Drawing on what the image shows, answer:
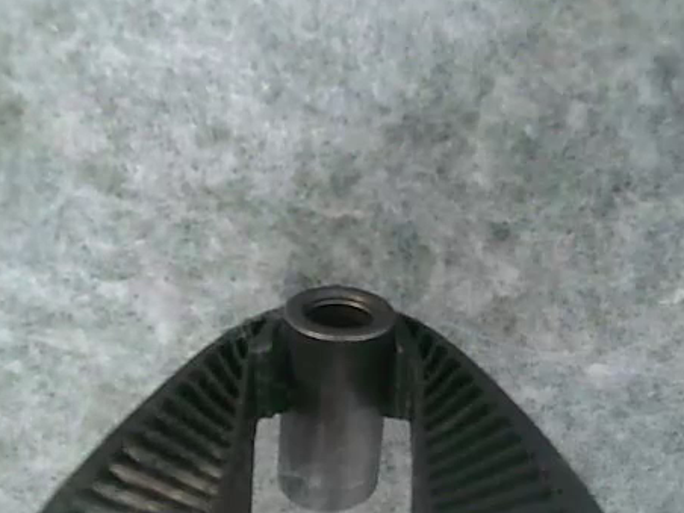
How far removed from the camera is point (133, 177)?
0.123 meters

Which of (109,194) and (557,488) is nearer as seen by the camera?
(557,488)

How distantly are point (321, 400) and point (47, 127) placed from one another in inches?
2.62

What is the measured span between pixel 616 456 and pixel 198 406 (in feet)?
0.284

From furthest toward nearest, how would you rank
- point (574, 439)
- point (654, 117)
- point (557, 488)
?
point (574, 439) > point (654, 117) > point (557, 488)

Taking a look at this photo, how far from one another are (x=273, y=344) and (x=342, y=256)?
0.072 feet

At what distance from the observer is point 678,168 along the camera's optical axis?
0.117 m

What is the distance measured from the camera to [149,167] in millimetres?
123

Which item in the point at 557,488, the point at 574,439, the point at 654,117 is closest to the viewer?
the point at 557,488

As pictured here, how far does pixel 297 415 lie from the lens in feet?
0.384

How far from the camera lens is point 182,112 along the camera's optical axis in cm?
11.9

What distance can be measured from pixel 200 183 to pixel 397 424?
60 mm

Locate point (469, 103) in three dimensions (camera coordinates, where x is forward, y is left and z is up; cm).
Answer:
(11.6, -2.2, 2.6)

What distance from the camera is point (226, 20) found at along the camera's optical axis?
113 millimetres

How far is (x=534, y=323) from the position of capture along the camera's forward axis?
5.06 inches

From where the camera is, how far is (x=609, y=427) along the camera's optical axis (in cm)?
13.6

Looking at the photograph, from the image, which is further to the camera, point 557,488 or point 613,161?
point 613,161

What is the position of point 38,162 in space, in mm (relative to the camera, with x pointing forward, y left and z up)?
(123, 53, 17)

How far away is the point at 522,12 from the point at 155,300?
3.30 inches

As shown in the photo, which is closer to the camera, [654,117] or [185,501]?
[185,501]

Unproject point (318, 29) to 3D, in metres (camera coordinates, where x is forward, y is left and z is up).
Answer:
(0.113, 0.004, 0.038)

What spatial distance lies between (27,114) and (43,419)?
6.0 centimetres

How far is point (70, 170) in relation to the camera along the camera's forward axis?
0.405 ft
